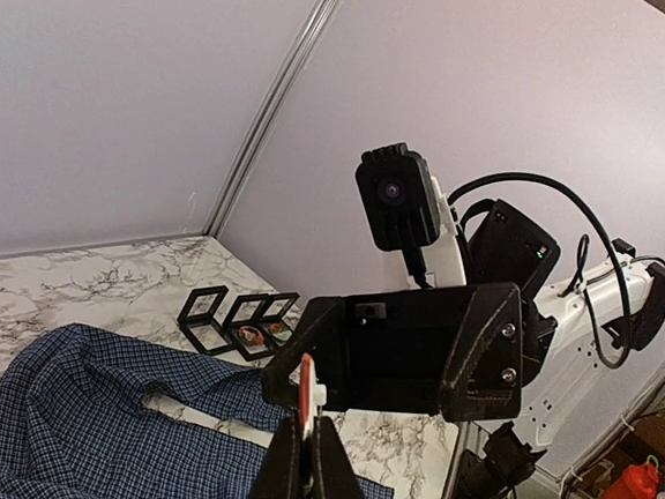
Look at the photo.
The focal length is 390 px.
Looking at the image, how far left or right of the fingertips is the cloth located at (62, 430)? Tell me briefly.
Probably 249 mm left.
After a 70 mm push forward along its pointing axis, is the end effector still shy of the cloth?
Yes
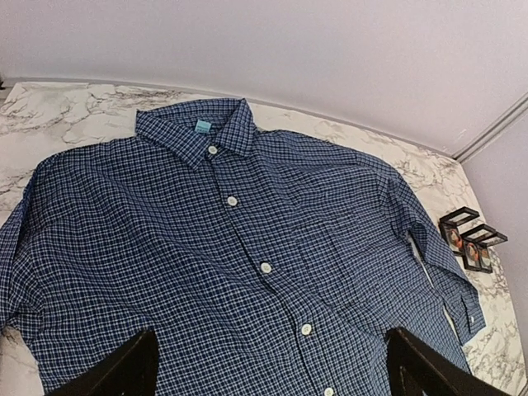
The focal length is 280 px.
Looking at the image, how far left or right of the fingertips is the garment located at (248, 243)? Tell me briefly.
Probably 25 mm left.
After a 500 mm push forward along its pointing axis, is the end effector still shy of the garment?
No
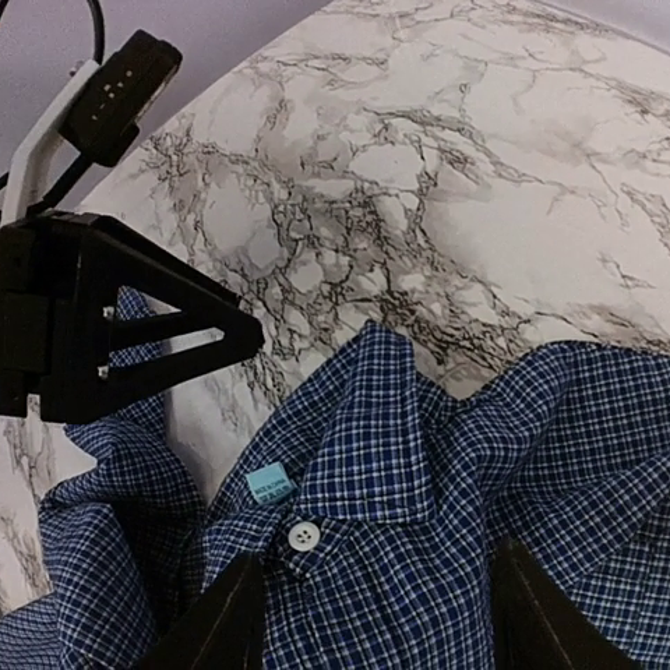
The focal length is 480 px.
Looking at the image, how far left or right of the fingertips is the white button? Tell me briefly.
Probably 25 mm left.
After a 100 mm push forward along its pointing axis, is the end effector still shy of the cloth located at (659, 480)?
No
